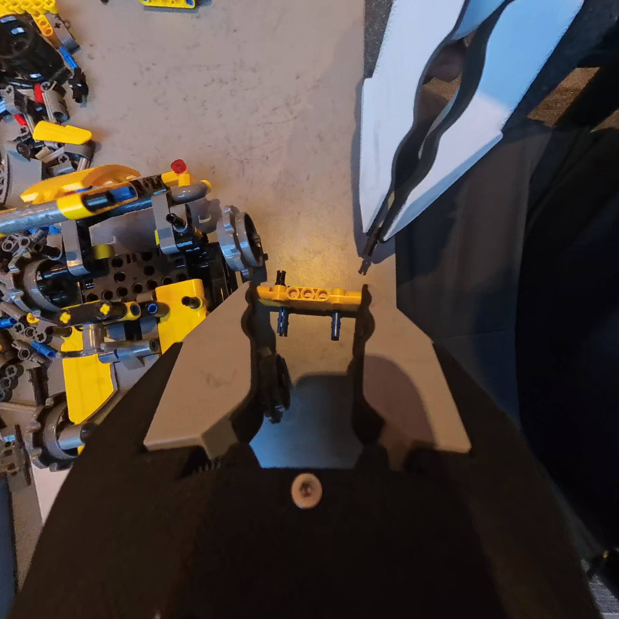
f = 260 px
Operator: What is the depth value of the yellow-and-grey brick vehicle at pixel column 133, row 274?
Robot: The yellow-and-grey brick vehicle at pixel column 133, row 274 sits about 5.2 in away.
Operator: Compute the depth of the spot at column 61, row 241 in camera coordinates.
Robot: I'd say 5.6 in.
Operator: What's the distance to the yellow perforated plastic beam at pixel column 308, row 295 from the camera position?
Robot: 5.6 in from the camera.
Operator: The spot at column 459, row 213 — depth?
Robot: Roughly 9.7 in from the viewpoint.
